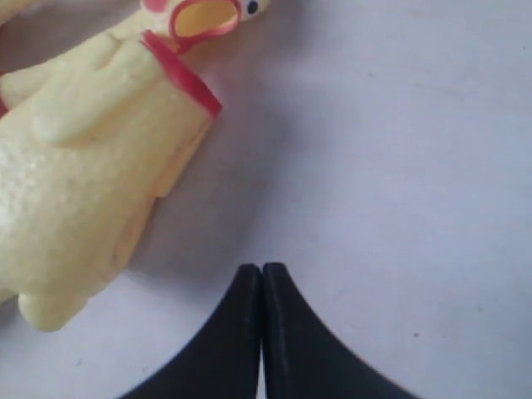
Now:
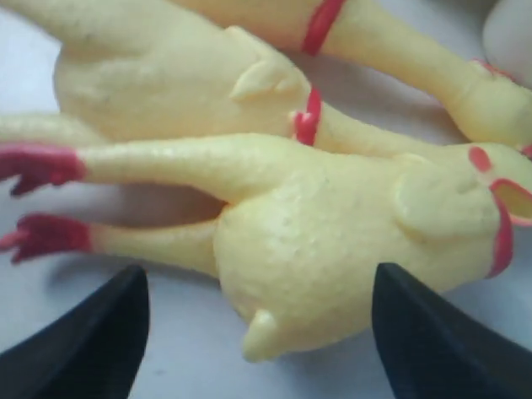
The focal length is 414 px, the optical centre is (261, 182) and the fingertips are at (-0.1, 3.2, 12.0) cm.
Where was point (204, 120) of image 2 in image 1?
out of view
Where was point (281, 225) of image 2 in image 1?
out of view
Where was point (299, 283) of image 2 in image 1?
[6, 259]
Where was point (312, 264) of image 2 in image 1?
out of view
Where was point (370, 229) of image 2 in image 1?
[31, 170]
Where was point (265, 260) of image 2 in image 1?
out of view
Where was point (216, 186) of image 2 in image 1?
out of view
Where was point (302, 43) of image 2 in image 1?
out of view
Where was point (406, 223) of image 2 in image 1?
[56, 140]
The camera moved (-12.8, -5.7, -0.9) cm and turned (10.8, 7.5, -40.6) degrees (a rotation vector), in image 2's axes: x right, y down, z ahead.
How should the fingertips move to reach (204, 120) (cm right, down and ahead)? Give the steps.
Same point in image 1: out of view, so can't triangulate
Depth by eye ≈ 18.8 cm
Right of the camera = (x - centre x) * depth / focal length = (204 - 261) * 18.8 / 414 = -2.6 cm
Down from the camera = (y - centre y) * depth / focal length = (120 - 182) * 18.8 / 414 = -2.8 cm
Offset = (right, down, depth) - fingertips = (-2.6, -2.8, 18.8) - (-0.1, 3.2, 12.0) = (-2.5, -6.0, 6.8) cm
Between the fingers? no
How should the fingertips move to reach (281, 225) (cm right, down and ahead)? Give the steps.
Same point in image 1: out of view, so can't triangulate
Depth by eye ≈ 15.2 cm
Right of the camera = (x - centre x) * depth / focal length = (281 - 261) * 15.2 / 414 = 0.7 cm
Down from the camera = (y - centre y) * depth / focal length = (225 - 182) * 15.2 / 414 = 1.6 cm
Offset = (right, down, depth) - fingertips = (0.7, 1.6, 15.2) - (-0.1, 3.2, 12.0) = (0.8, -1.6, 3.2) cm
Between the fingers? no
